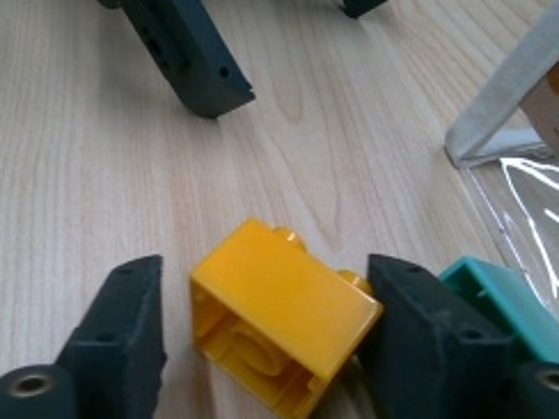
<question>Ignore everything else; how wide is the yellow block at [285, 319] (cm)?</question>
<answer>Around 2.9 cm.</answer>
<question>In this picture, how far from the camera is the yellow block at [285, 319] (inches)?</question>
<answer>Around 3.2 in.</answer>
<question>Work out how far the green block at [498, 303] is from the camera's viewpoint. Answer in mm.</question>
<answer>Around 94 mm.</answer>
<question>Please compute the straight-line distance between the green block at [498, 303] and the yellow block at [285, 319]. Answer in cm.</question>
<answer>Around 4.4 cm.</answer>
